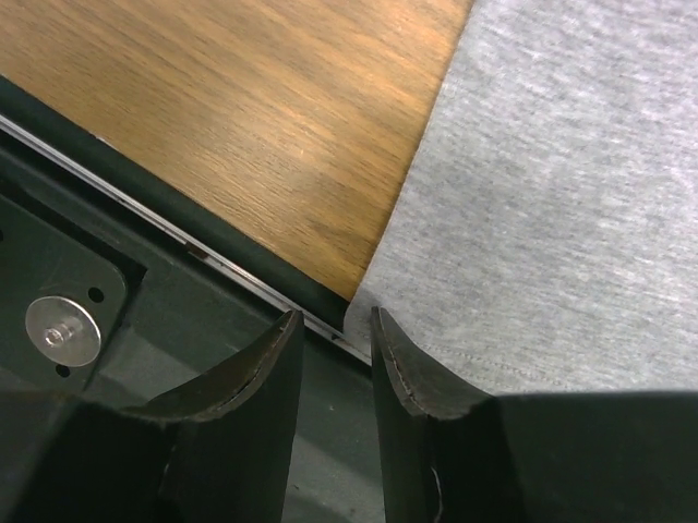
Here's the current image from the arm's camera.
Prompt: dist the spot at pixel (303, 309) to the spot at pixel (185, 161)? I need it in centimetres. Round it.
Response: 6 centimetres

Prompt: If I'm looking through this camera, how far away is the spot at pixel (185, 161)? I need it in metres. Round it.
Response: 0.14 metres

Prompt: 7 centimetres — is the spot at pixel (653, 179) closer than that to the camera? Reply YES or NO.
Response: NO

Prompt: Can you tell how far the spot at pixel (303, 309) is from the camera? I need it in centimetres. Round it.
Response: 16 centimetres

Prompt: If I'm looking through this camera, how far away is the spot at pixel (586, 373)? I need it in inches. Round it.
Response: 6 inches

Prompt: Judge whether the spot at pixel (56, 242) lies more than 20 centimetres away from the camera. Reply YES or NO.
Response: NO

